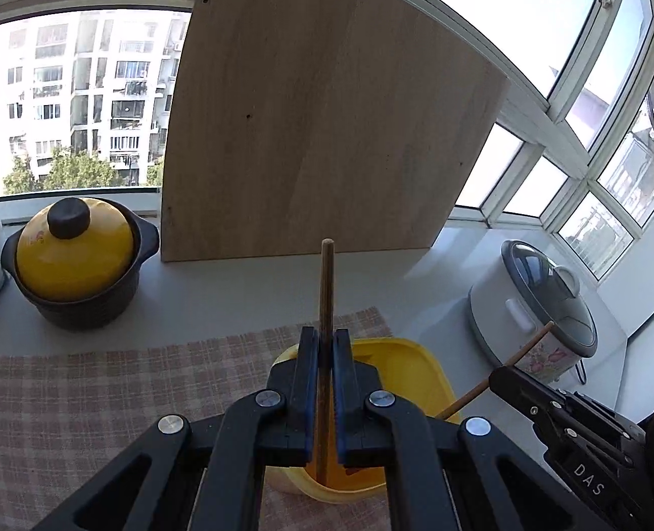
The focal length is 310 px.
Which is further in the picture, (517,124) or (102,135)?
(517,124)

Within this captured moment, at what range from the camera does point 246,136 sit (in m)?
0.328

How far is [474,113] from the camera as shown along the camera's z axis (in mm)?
466

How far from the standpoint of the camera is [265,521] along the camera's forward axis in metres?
0.214

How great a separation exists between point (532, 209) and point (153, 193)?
1505 mm

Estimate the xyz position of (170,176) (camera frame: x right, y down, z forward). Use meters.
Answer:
(-0.180, -0.102, 0.315)

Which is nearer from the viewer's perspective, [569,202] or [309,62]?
[309,62]

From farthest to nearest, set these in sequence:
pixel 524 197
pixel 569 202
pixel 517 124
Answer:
pixel 569 202
pixel 524 197
pixel 517 124

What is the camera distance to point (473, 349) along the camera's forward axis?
0.492 meters

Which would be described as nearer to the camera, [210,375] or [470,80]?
[210,375]

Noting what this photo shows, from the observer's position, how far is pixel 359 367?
0.096 m

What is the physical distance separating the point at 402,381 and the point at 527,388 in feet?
0.447

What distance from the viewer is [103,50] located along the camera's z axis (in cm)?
24.9

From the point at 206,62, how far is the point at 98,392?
35.4 cm

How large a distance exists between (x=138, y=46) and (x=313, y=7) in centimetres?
23.1

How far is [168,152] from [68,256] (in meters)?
0.156

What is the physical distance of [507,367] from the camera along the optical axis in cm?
16.0

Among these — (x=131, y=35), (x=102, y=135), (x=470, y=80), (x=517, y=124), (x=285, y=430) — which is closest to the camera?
(x=285, y=430)

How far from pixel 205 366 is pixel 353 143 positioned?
0.338 meters

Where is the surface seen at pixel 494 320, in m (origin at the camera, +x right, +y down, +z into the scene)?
(0.274, 0.090, 0.452)

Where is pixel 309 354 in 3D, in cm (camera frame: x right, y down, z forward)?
(-0.6, 2.9, 9.9)

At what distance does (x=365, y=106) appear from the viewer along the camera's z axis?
37.1cm

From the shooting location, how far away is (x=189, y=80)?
25.4cm
